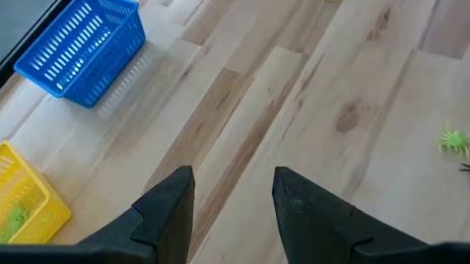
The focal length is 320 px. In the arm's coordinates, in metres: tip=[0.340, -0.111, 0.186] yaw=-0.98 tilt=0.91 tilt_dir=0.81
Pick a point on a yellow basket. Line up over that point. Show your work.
Yellow basket: at (5, 185)
Where the gripper would land: (282, 260)
Gap right in the image ≈ -0.307 m
Gap up in the image ≈ 0.089 m
Image right, in the arm's axes = (cos(yaw), sin(yaw)) = (cos(-0.98), sin(-0.98)) = (0.557, -0.830)
Image up, in the arm's axes = (-sin(yaw), cos(yaw)) = (0.830, 0.557)
Move = gap right × image right + gap up × image up = -0.307 × (0.557, -0.830) + 0.089 × (0.830, 0.557) = (-0.097, 0.304) m
Goal = tip + move = (0.340, -0.111) + (-0.097, 0.304) = (0.243, 0.193) m
Length of the move = √((-0.097)² + 0.304²) = 0.319 m
Lined up to begin with (within 0.02 m)? 0.319 ≥ 0.02, so no
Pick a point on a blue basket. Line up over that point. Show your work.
Blue basket: at (82, 51)
Where the gripper would land: (282, 260)
Gap right in the image ≈ -0.253 m
Gap up in the image ≈ 0.292 m
Image right, in the arm's axes = (cos(yaw), sin(yaw)) = (cos(-0.98), sin(-0.98)) = (0.557, -0.830)
Image up, in the arm's axes = (-sin(yaw), cos(yaw)) = (0.830, 0.557)
Move = gap right × image right + gap up × image up = -0.253 × (0.557, -0.830) + 0.292 × (0.830, 0.557) = (0.101, 0.373) m
Goal = tip + move = (0.340, -0.111) + (0.101, 0.373) = (0.441, 0.262) m
Length of the move = √(0.101² + 0.373²) = 0.386 m
Lined up to begin with (within 0.02 m)? 0.386 ≥ 0.02, so no
